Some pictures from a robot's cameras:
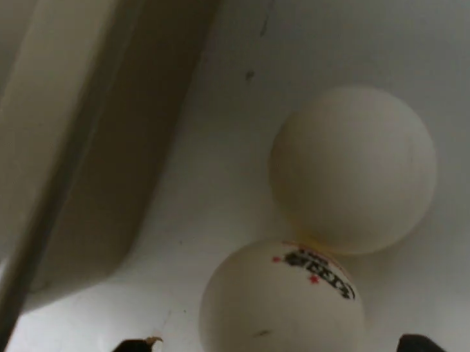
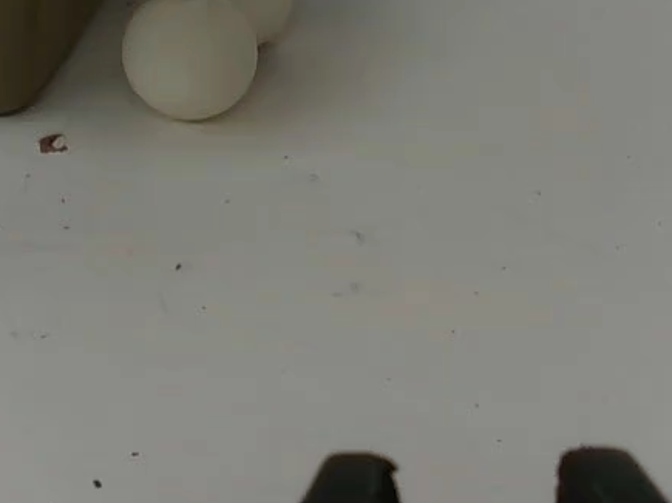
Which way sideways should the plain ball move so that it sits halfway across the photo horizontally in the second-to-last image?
left
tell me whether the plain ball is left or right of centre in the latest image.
left
